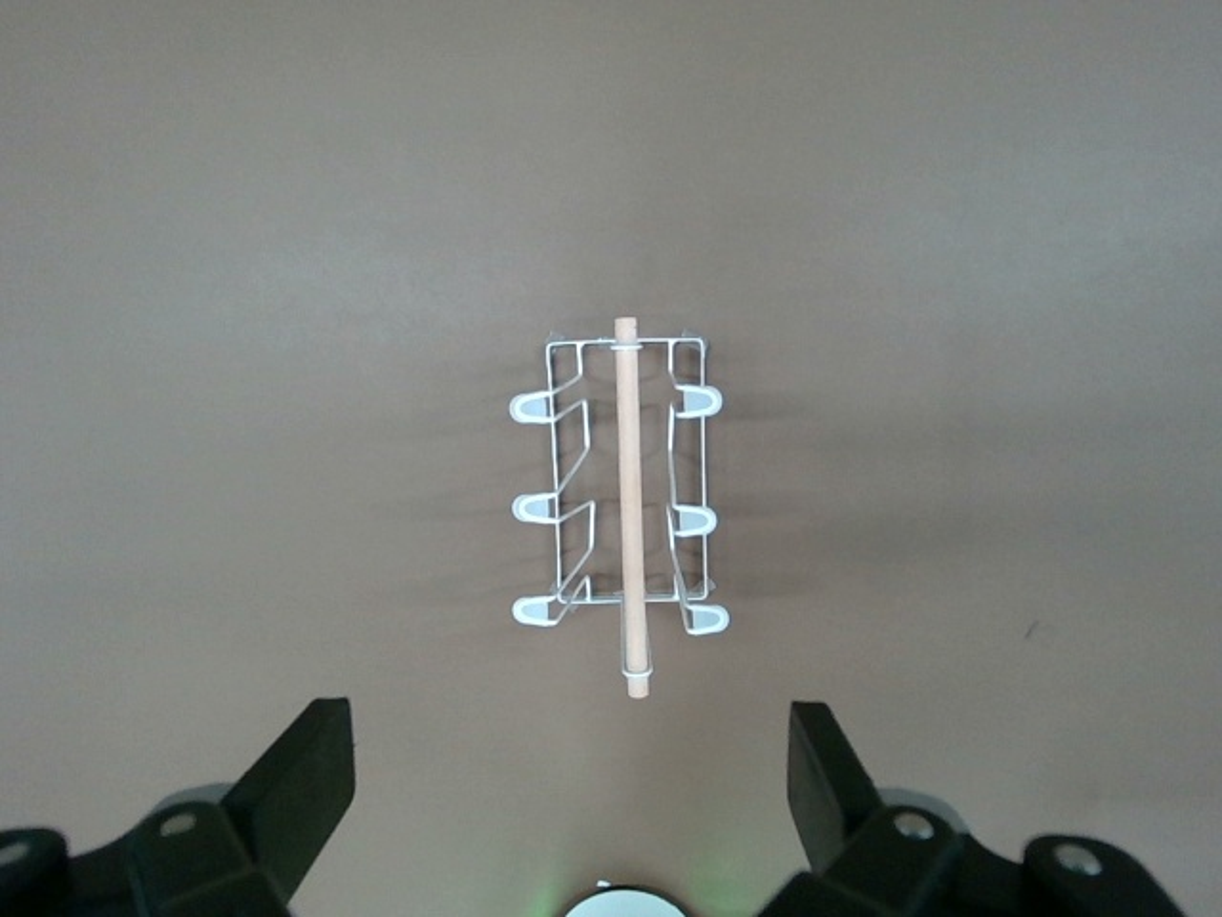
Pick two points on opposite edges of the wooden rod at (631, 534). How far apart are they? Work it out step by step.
True span ≈ 25.1 cm
Opposite edges: (625, 317), (637, 697)
Apparent span = √((637 - 625)² + (697 - 317)²) = 380 px
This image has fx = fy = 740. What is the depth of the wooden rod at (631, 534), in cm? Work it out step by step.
Distance = focal length · true span / apparent span = 740 · 25.1 / 380 = 48.9 cm
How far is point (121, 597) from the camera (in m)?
0.679
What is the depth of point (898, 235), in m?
0.619
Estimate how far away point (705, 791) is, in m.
0.706
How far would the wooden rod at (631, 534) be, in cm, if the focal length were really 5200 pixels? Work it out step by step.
Distance = focal length · true span / apparent span = 5200 · 25.1 / 380 = 343.5 cm
